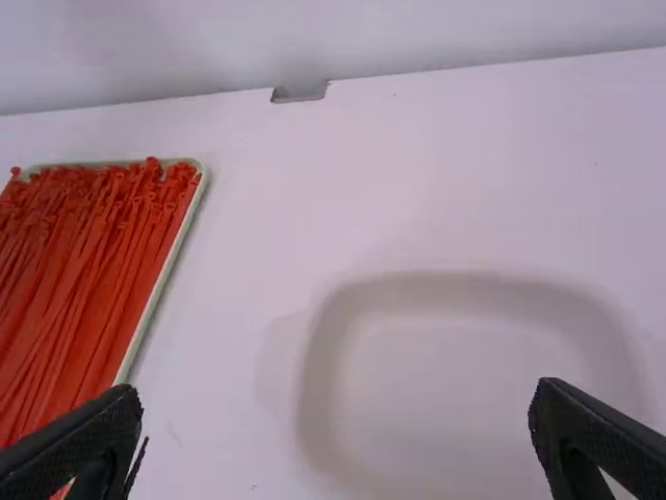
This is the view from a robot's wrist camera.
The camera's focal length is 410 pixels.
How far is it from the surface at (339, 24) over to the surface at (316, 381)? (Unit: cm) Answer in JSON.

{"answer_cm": 36}

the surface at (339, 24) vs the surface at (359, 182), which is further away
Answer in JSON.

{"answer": "surface at (339, 24)"}

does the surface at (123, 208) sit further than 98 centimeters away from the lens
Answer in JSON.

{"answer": false}

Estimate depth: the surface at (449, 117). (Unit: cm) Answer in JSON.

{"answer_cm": 39}

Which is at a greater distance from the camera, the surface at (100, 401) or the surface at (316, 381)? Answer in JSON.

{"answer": "surface at (316, 381)"}

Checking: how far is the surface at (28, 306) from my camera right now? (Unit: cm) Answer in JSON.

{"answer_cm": 37}

